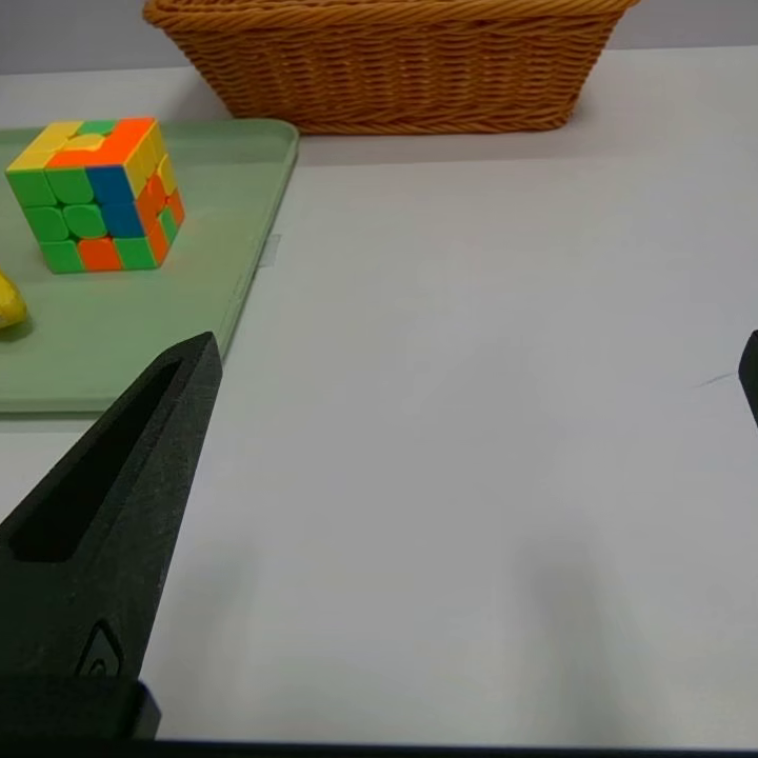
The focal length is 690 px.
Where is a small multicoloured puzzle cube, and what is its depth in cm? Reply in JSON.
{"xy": [88, 177], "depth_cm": 30.2}
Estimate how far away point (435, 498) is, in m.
0.23
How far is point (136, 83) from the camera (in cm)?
56.1
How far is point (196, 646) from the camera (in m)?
0.19
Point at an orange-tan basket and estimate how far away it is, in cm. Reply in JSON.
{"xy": [345, 66], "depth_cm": 41.3}
